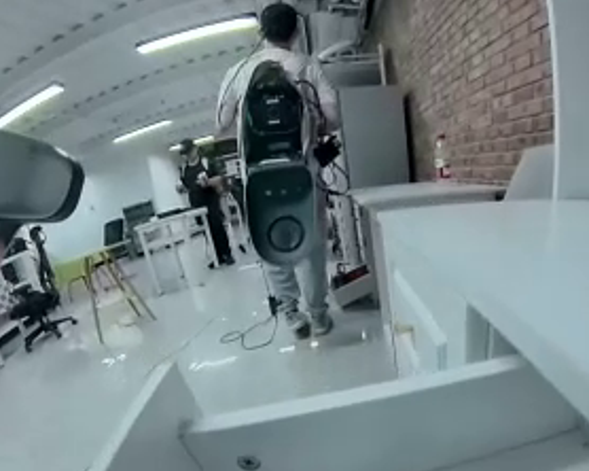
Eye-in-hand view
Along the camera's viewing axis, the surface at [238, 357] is 1.8 metres out.
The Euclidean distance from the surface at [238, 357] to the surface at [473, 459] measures 1.8 metres.
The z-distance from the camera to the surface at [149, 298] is 3.7 metres.
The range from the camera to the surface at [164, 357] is 2.1 metres.
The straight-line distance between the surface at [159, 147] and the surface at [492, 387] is 6.1 metres.
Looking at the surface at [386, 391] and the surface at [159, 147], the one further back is the surface at [159, 147].
